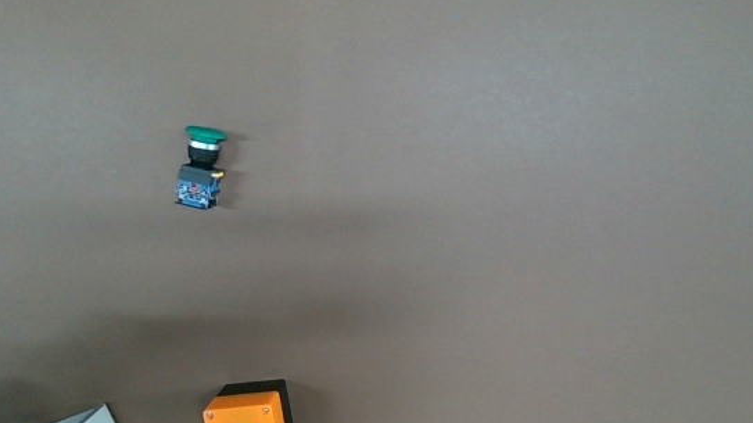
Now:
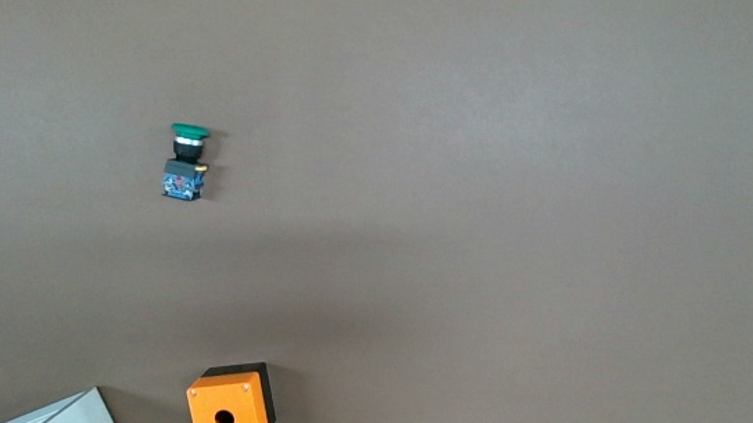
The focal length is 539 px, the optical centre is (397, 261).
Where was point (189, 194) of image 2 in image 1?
[205, 203]
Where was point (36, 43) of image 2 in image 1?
[39, 38]
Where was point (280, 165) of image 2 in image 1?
[302, 171]
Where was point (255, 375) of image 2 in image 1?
[275, 394]
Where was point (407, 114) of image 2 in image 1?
[439, 117]
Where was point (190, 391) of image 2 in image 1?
[207, 413]
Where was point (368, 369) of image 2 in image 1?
[394, 387]
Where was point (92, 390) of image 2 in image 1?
[101, 408]
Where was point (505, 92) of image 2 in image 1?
[546, 94]
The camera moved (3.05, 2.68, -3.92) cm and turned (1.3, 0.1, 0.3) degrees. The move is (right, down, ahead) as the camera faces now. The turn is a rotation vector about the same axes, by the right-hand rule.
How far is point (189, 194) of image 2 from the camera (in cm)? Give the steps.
Match in image 1: (205, 203)
Lens distortion: small
With the camera's turn undone = (205, 203) rotated by (-1.3, -0.1, -0.3) degrees = (204, 216)
Shift in y = 216 − 194 = 22 px
Pixels from centre = 216 − 261 = -45 px
Depth = (focal length × move down − pixels from centre × move ahead) ÷ shift = (539 × 2.68 − (-45) × (-3.92)) ÷ 22 = (1444.52 − 176.4) ÷ 22 = 1268.12 ÷ 22 = 57.6 cm
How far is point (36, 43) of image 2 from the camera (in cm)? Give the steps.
Match in image 1: (39, 38)
Lens distortion: small
With the camera's turn undone = (39, 38) rotated by (-1.3, -0.1, -0.3) degrees = (40, 54)
Shift in y = 54 − 43 = 11 px
Pixels from centre = 54 − 261 = -207 px
Depth = (focal length × move down − pixels from centre × move ahead) ÷ shift = (539 × 2.68 − (-207) × (-3.92)) ÷ 11 = (1444.52 − 811.44) ÷ 11 = 633.08 ÷ 11 = 57.6 cm
